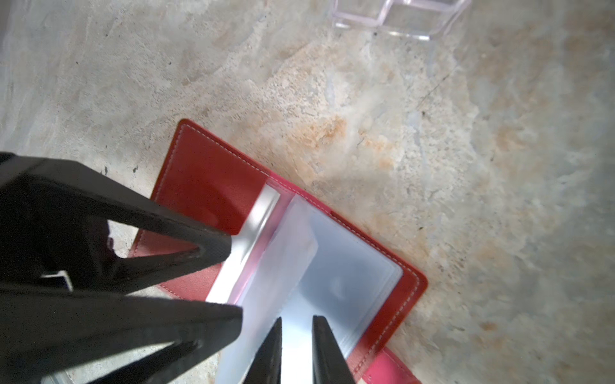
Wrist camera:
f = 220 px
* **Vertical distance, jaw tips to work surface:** 1.5 inches
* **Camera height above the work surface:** 5.0 inches
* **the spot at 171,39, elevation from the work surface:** 0.0 inches
